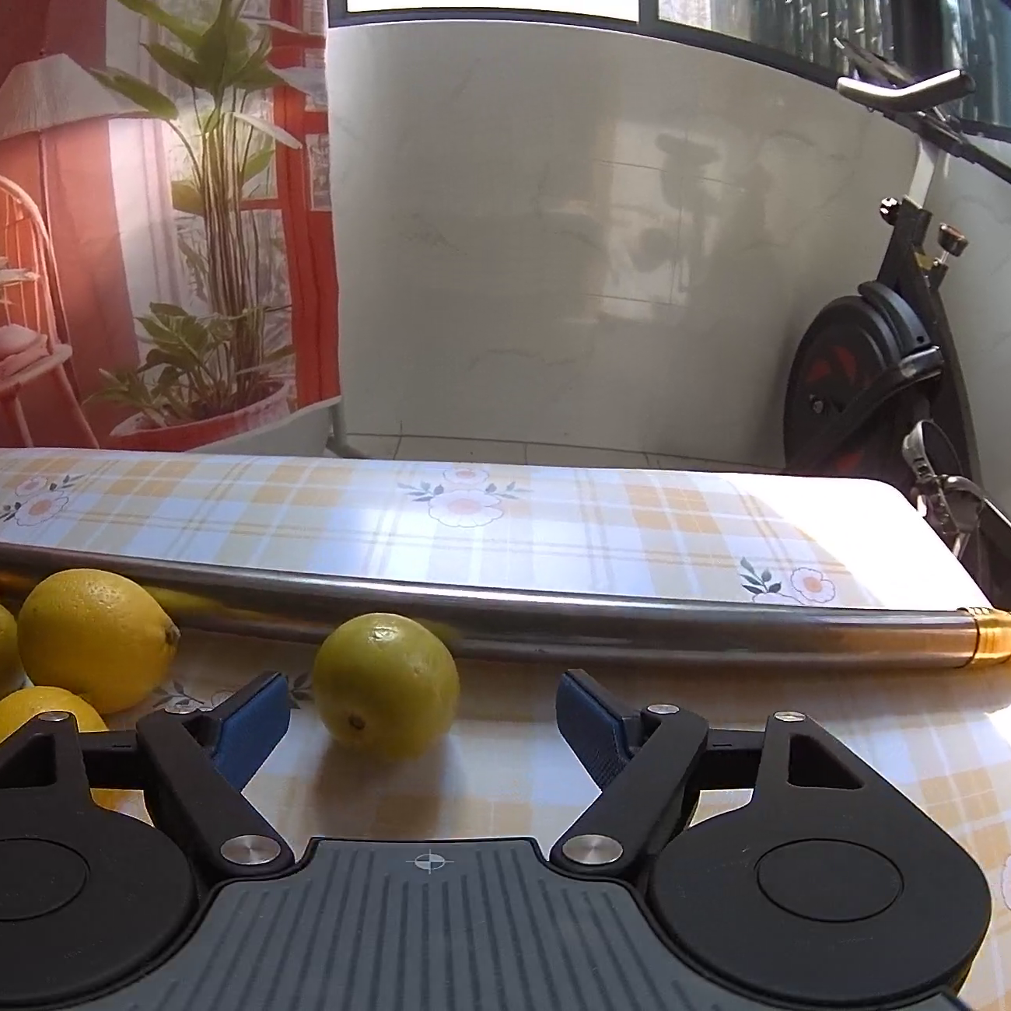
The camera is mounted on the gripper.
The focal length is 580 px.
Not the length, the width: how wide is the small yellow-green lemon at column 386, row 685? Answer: Around 0.047 m, I'd say.
